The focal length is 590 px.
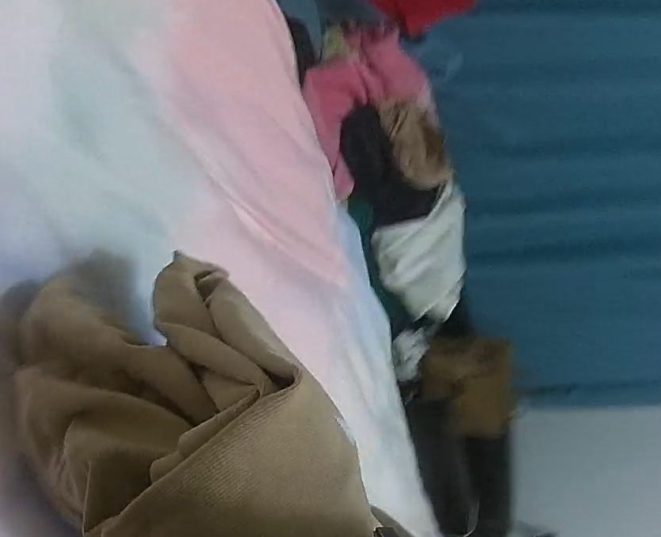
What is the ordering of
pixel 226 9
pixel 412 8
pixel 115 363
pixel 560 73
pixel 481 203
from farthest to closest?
pixel 481 203
pixel 560 73
pixel 412 8
pixel 226 9
pixel 115 363

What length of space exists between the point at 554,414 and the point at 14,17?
6.884ft

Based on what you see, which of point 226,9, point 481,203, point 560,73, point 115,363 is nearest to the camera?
point 115,363

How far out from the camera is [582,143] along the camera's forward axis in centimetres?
146.1

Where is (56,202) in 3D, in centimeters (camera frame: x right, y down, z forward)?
(-11.9, -3.4, 24.0)

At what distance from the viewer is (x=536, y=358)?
1.919 metres

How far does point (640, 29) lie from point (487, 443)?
1319 mm

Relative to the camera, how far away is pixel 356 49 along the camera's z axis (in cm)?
119.5

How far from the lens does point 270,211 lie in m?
0.463

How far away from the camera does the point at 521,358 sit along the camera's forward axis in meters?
1.933

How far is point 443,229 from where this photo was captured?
1285 mm

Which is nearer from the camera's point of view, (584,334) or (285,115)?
(285,115)

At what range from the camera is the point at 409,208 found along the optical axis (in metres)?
1.209

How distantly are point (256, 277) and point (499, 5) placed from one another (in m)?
1.184

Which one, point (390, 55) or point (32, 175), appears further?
point (390, 55)

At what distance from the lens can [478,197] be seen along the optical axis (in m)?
1.627

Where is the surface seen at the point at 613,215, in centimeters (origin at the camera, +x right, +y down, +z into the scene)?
(80.9, -18.6, 156.1)

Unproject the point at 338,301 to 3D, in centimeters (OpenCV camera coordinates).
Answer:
(0.8, 3.1, 55.4)

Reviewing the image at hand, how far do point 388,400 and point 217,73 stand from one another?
46.1 cm

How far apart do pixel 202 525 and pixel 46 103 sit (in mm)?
213

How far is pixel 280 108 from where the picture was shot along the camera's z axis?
485 millimetres

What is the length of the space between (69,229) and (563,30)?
137.6 cm

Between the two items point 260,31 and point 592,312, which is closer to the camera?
point 260,31
